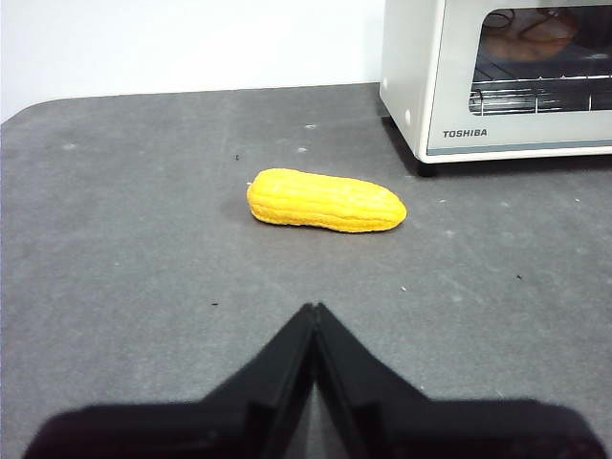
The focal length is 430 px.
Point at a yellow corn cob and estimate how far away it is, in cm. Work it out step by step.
Location: (283, 196)
Edge pixels: (247, 192), (405, 210)
Span in pixels = √((405 − 247)² + (210 − 192)²) = 159 px
True span ≈ 13.4 cm
Distance = focal length × true span ÷ span in pixels = 430 × 13.4 ÷ 159 = 36.2 cm
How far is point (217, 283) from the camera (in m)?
0.318
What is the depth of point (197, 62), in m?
0.697
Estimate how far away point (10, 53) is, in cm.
65.5
